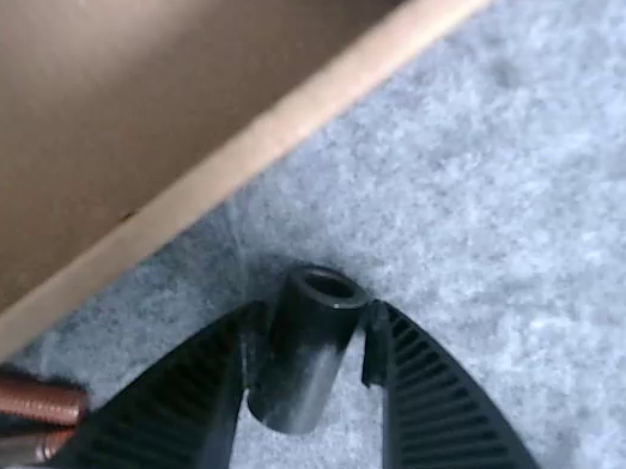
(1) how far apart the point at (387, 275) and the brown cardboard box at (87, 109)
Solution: 0.075 m.
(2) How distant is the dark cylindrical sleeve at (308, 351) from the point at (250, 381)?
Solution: 0.016 m.
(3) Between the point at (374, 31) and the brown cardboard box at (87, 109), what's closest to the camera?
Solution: The point at (374, 31).
